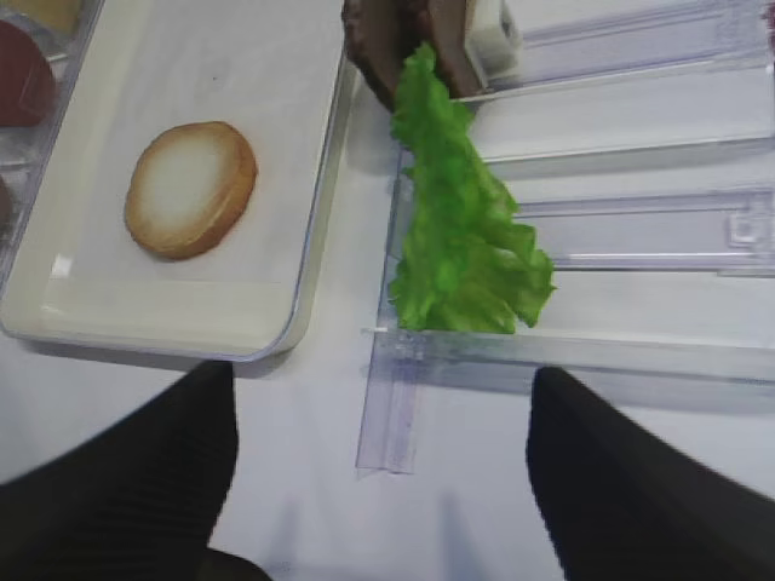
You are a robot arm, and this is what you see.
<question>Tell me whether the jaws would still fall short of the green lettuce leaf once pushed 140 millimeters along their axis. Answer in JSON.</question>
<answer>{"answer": false}</answer>
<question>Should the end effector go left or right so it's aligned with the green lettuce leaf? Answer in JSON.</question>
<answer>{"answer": "right"}</answer>
